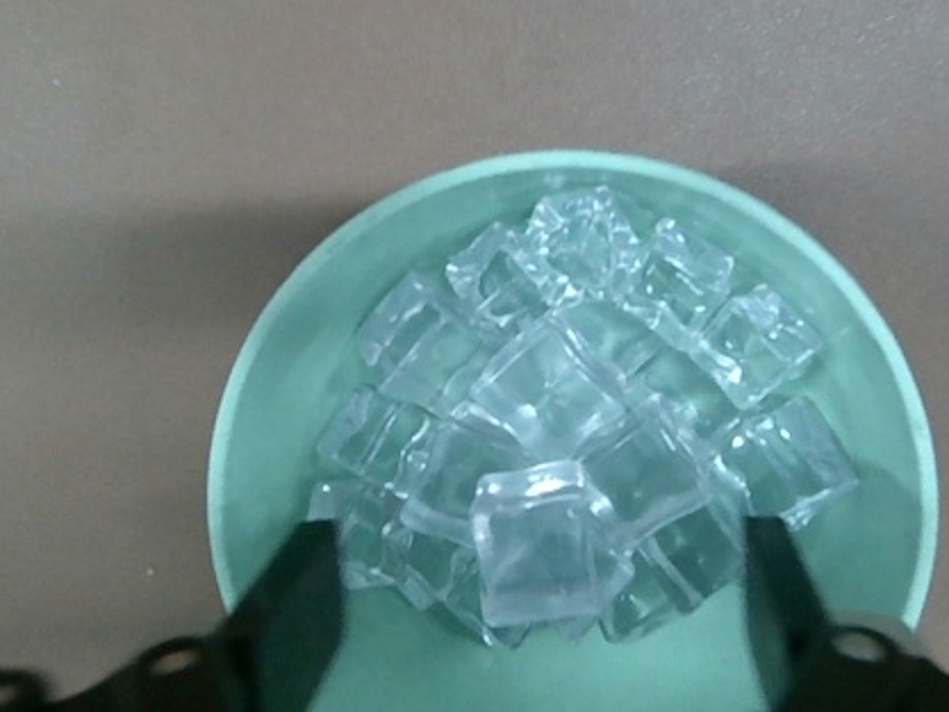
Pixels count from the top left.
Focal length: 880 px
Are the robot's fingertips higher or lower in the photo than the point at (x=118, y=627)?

Higher

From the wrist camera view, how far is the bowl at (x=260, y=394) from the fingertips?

About 0.060 metres

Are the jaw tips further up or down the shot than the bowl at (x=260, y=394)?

Down

